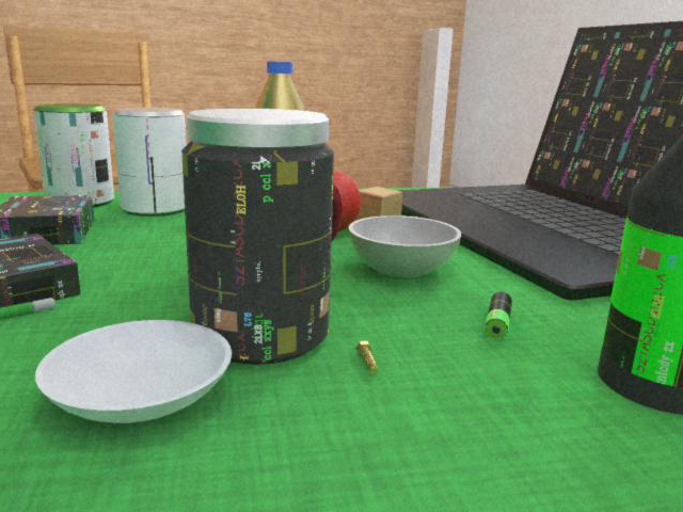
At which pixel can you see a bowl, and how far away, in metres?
[403, 255], 0.435 metres

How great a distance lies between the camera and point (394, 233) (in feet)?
1.69

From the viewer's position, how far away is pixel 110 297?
408 millimetres

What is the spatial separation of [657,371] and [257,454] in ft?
0.65

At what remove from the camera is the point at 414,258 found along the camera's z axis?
0.44 metres

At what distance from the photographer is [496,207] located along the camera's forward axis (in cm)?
66.2

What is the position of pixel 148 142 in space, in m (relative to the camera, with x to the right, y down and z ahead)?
(-0.199, -0.117, 0.595)

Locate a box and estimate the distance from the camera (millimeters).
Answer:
(43, 218), 507 millimeters

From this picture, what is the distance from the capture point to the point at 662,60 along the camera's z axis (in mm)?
645

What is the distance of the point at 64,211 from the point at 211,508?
0.39 m

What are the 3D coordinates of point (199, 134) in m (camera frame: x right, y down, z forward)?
(-0.072, -0.061, 0.292)

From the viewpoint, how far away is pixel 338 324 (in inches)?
14.87

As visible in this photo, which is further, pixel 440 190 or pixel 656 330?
pixel 440 190

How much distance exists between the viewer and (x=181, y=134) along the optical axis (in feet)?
2.04

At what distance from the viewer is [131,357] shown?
0.31 meters

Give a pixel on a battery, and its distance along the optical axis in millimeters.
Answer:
(498, 316), 364 millimeters

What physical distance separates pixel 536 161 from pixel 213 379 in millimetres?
652

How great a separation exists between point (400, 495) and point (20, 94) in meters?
1.92
